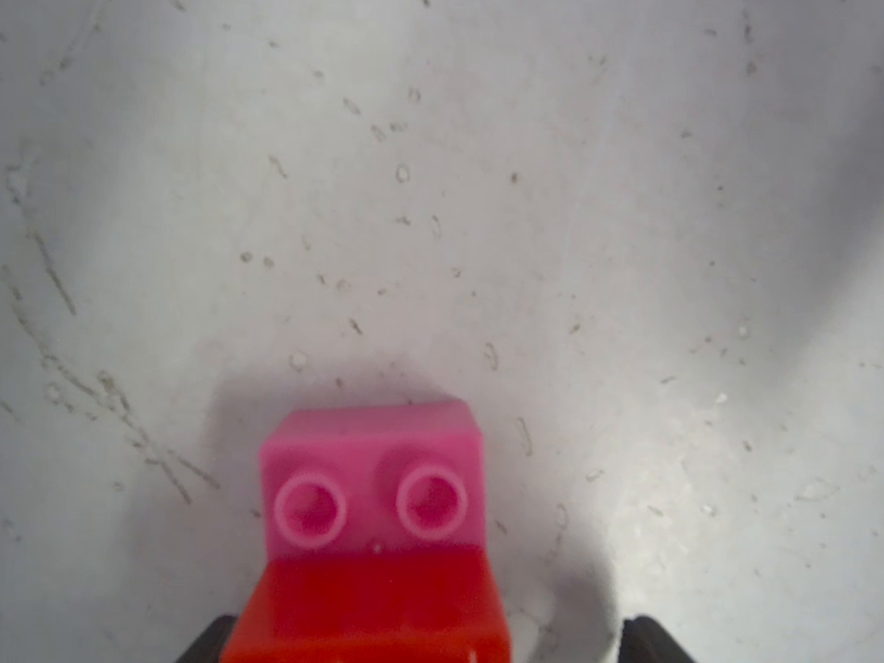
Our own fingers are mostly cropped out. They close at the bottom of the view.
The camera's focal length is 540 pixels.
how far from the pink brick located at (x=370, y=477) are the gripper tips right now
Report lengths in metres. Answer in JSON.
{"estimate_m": 0.040}

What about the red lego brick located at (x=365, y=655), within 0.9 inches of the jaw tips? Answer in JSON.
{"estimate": false}

